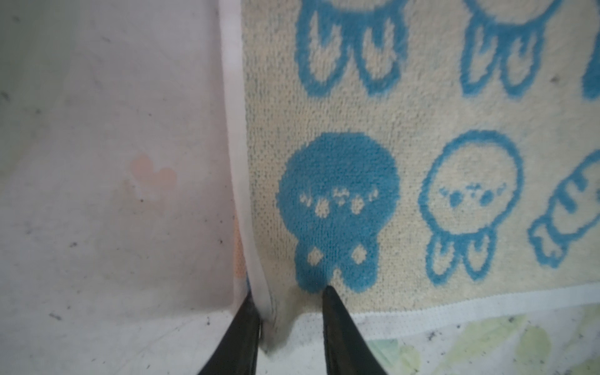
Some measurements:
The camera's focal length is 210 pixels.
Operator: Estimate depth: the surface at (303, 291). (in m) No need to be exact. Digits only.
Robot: 0.09
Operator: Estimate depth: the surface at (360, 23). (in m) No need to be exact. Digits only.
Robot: 0.07
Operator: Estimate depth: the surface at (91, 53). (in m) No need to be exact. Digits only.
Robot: 0.07
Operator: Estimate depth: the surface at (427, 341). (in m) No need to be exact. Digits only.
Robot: 0.12
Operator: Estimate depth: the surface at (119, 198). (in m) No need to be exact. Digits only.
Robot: 0.08
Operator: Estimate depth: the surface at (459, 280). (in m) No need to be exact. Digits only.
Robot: 0.11
